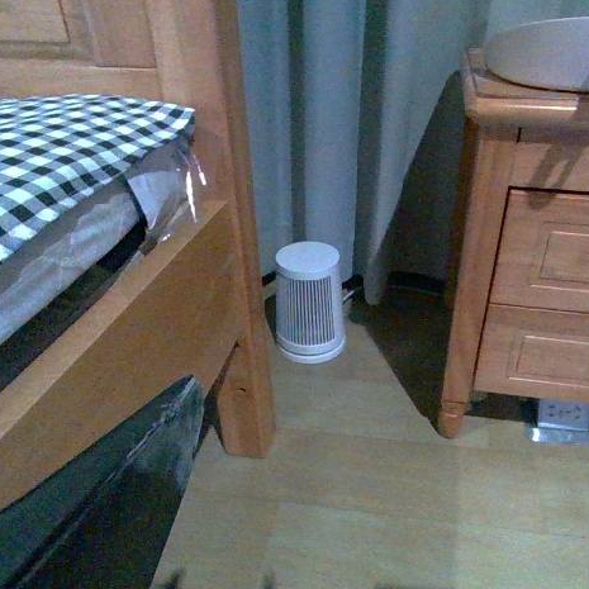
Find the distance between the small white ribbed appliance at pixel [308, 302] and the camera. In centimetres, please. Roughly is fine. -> 87 centimetres
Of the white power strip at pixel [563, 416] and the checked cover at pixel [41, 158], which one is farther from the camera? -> the white power strip
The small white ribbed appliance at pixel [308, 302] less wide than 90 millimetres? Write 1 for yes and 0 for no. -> 0
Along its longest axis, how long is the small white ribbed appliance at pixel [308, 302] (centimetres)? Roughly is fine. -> 22 centimetres
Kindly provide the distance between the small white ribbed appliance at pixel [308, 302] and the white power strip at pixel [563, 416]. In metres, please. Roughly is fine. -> 0.44 metres
